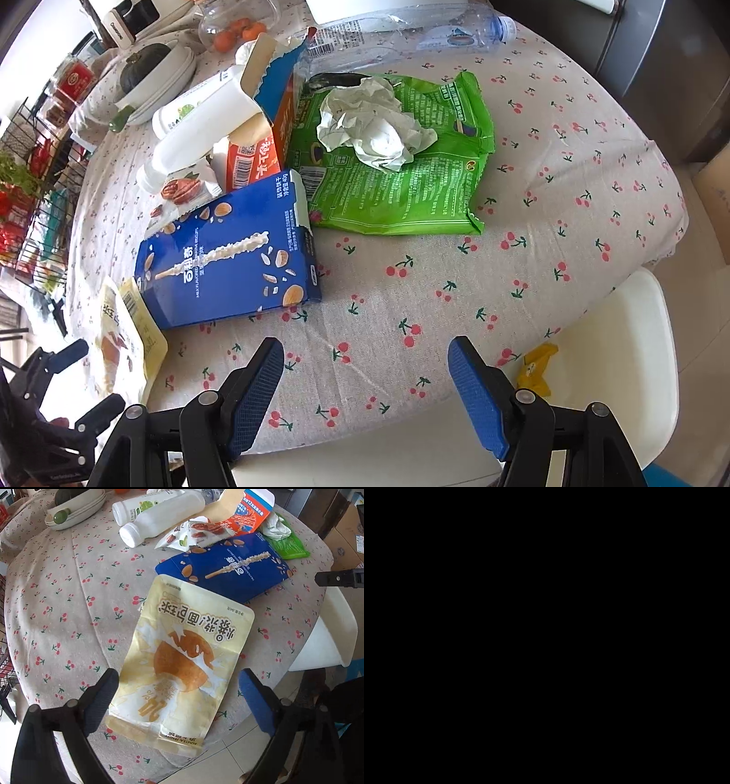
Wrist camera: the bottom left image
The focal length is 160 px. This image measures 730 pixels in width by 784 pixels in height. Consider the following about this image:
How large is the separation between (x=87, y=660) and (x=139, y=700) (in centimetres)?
7.3

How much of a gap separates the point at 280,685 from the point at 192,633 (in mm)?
540

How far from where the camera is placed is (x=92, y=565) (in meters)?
0.186

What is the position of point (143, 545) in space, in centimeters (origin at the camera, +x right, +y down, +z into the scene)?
(-5.8, -13.7, 20.1)

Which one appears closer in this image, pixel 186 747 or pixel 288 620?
pixel 186 747

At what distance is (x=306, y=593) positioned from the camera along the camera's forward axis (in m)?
0.193

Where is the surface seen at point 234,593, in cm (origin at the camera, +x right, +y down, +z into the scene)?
(5.6, -4.5, 15.5)

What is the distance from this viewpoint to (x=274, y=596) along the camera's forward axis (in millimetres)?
185

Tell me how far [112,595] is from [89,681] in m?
0.104

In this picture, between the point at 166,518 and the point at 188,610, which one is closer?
the point at 188,610

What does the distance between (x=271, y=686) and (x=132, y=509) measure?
1.083ft

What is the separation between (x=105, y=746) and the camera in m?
0.110

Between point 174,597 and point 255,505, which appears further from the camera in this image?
point 255,505

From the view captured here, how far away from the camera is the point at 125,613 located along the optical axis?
164 mm

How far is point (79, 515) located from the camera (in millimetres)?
202

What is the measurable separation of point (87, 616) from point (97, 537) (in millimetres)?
168

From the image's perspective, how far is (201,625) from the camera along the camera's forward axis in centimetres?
12.8

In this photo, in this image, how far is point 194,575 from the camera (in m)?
0.156

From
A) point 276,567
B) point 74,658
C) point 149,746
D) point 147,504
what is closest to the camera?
point 149,746

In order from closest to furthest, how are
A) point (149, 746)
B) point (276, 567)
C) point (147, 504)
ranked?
point (149, 746)
point (276, 567)
point (147, 504)

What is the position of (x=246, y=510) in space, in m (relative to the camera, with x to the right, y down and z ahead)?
(0.107, -0.202, 0.174)

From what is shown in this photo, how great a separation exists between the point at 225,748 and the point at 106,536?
627 millimetres

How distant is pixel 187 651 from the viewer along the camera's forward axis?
0.126 meters
